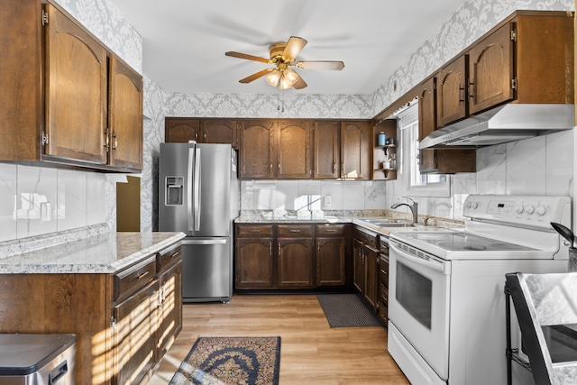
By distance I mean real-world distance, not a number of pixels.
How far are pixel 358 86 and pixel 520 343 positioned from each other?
3091 mm

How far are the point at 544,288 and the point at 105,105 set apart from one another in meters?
2.39

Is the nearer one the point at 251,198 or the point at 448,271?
the point at 448,271

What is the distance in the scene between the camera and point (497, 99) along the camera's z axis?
1785 millimetres

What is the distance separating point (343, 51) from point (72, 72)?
218cm

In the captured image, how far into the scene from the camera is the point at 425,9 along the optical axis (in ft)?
7.41

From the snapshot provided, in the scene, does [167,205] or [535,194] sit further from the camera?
[167,205]

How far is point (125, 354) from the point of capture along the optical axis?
5.30 ft

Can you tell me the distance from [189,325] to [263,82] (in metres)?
2.70

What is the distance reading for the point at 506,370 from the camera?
64.5 inches

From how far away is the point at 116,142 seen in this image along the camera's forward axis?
6.91 feet

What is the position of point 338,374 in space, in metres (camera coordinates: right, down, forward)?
(0.34, 1.24, 2.20)

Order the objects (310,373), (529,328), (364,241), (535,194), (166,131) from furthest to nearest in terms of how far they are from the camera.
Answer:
(166,131)
(364,241)
(310,373)
(535,194)
(529,328)

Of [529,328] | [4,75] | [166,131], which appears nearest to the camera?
[529,328]

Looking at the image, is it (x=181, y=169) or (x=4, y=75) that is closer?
(x=4, y=75)

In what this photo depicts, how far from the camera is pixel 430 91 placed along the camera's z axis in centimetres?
257

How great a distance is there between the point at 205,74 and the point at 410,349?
10.5ft

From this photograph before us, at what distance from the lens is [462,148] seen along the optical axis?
7.71 feet

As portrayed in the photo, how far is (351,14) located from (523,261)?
1.93m

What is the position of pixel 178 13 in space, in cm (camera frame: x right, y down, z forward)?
(-79, -129, 231)

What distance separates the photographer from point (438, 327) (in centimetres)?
170

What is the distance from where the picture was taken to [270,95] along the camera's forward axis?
168 inches

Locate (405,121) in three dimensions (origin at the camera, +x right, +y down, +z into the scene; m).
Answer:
(1.42, -0.86, 3.91)
